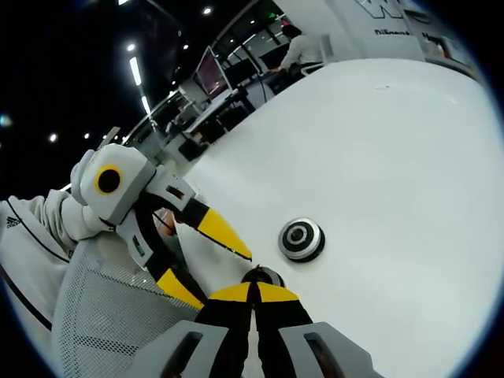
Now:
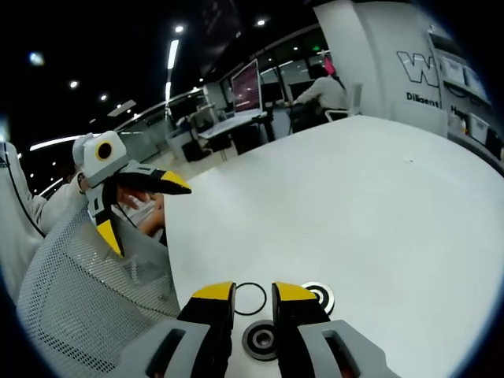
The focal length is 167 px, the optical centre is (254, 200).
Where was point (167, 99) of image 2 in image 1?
[148, 112]
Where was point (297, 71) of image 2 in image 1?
[263, 42]
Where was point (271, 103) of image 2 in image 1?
[248, 79]
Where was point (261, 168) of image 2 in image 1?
[246, 139]
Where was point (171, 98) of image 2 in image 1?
[152, 110]
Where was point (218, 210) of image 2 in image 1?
[214, 188]
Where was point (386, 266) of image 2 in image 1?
[378, 189]
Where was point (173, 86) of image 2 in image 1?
[149, 98]
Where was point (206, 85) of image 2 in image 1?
[181, 85]
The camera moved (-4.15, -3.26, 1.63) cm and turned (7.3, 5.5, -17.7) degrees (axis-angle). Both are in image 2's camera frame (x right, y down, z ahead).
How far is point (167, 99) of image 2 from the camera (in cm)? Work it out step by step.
Match in image 1: (148, 112)
Lens distortion: too large to triangulate
Estimated depth: about 385.8 cm
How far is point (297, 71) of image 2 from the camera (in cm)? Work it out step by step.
Match in image 1: (263, 42)
Lens distortion: too large to triangulate
Estimated depth: about 288.5 cm
